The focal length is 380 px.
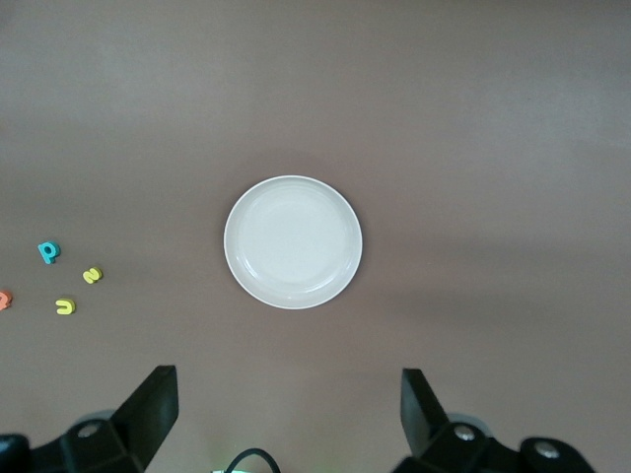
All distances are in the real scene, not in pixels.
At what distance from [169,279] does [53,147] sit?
0.25 m

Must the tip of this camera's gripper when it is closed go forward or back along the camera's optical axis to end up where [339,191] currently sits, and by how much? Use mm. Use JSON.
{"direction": "forward", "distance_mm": 389}

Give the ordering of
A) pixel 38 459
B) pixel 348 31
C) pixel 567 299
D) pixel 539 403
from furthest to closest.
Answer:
pixel 539 403 → pixel 567 299 → pixel 348 31 → pixel 38 459

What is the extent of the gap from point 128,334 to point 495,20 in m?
0.71

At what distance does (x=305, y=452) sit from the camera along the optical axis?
0.66 meters

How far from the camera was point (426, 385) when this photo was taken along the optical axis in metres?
0.13

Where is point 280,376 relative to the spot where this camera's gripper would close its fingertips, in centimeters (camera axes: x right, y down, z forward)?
(-5.1, 16.9, 46.4)

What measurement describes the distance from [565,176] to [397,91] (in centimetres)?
27.1

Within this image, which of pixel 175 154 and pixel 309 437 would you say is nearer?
pixel 175 154

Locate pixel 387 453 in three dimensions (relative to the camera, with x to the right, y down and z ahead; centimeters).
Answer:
(12.2, 37.6, 66.0)

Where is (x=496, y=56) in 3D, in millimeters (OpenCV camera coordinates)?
(238, -242, 505)

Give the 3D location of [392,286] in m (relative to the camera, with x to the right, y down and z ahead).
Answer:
(0.115, 0.074, 0.585)

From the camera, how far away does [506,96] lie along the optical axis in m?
0.52

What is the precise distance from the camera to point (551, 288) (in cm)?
58.0

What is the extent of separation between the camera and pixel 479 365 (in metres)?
0.61

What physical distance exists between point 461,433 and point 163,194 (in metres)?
0.54

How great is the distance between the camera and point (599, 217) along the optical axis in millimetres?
553

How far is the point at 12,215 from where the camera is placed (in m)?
0.57

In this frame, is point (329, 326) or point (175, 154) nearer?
point (175, 154)

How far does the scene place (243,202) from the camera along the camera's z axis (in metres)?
0.54

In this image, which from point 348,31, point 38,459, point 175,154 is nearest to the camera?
point 38,459

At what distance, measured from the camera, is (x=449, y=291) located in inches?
23.01

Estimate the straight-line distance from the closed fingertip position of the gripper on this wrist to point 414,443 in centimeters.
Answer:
5.7

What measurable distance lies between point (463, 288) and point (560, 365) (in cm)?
21.3

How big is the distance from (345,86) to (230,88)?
0.518 feet

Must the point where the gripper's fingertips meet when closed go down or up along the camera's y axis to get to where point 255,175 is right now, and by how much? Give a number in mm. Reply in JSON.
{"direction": "up", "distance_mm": 149}

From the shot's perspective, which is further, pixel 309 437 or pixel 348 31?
pixel 309 437
